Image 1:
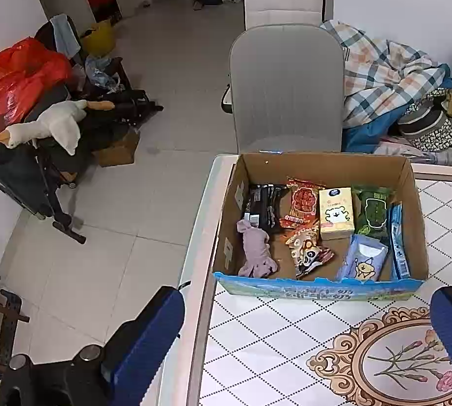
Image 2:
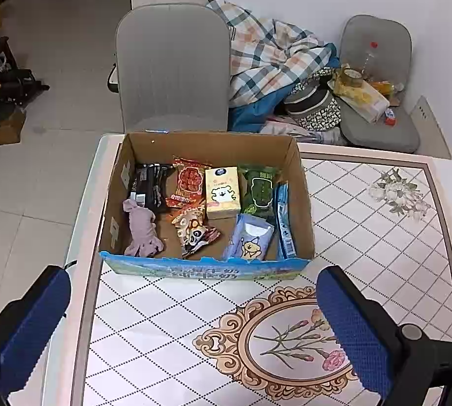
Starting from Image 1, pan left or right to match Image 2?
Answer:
Right
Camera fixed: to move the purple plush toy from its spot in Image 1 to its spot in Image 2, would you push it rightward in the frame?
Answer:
No
